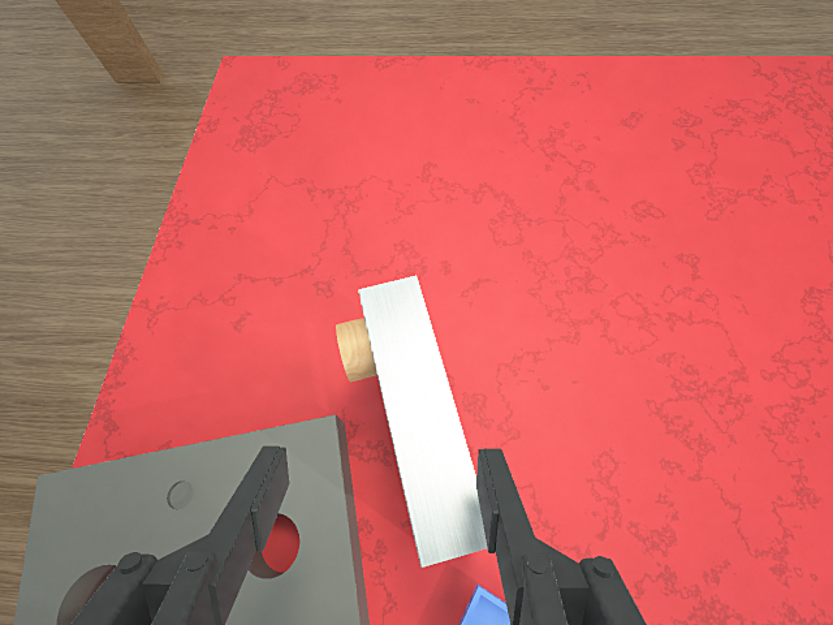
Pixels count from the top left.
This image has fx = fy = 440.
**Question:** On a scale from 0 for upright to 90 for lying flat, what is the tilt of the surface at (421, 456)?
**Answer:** 90°

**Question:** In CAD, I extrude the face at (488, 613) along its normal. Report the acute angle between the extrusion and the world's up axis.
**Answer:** 0°

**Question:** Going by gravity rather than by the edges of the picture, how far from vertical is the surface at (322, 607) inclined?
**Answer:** 90°

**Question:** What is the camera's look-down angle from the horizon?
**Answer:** 65°

